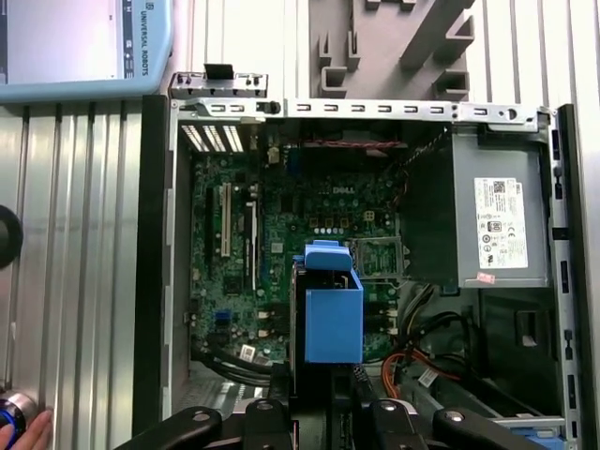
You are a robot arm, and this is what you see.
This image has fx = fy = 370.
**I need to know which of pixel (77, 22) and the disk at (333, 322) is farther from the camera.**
Pixel (77, 22).

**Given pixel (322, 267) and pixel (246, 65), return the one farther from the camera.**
Pixel (246, 65).

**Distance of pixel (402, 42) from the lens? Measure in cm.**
Around 48.3 cm.

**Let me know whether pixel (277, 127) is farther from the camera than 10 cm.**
Yes.

